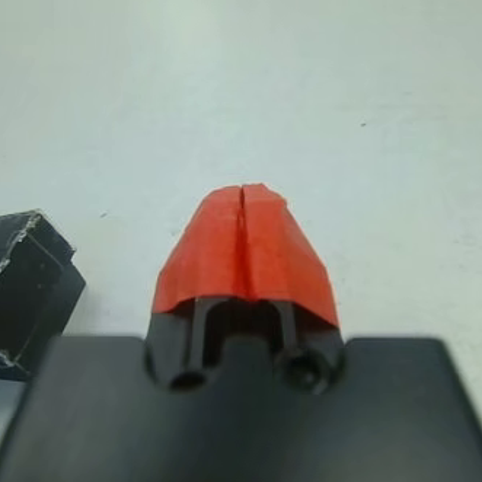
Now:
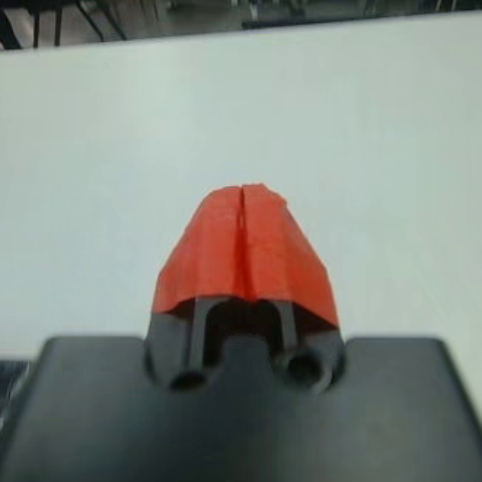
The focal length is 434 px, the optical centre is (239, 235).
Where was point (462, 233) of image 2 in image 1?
out of view
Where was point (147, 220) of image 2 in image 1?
[176, 120]
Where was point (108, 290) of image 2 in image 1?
[134, 190]
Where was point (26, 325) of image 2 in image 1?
[51, 223]
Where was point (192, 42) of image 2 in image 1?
out of view
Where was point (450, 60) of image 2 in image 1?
out of view
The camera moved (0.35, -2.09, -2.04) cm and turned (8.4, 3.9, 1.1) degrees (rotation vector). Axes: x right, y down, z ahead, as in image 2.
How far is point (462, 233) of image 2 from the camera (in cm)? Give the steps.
Match in image 1: out of view, so can't triangulate
Depth ~ 25.4 cm
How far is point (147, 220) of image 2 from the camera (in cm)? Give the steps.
Match in image 1: (176, 120)
Lens distortion: small
With the camera's turn undone = (176, 120) rotated by (-8.4, -3.9, -1.1) degrees = (146, 187)
Shift in y = 187 - 220 = -33 px
Pixels from centre = 187 - 235 = -48 px
Depth = (focal length * move down - pixels from centre * move ahead) / shift = (434 * (-2.09) - (-48) * (-2.04)) / (-33) = (-907.06 - 97.92) / (-33) = -1004.98 / (-33) = 30.5 cm
